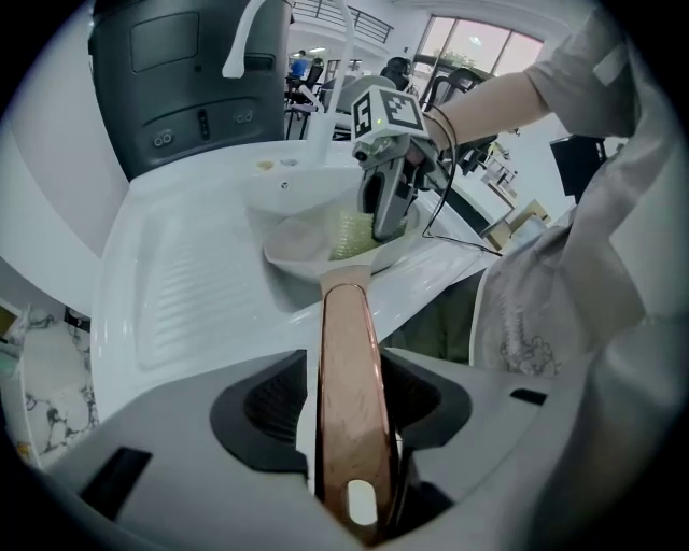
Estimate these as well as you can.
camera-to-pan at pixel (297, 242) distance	0.358 meters
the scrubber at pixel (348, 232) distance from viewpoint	0.194 meters
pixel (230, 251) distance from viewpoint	0.227 meters
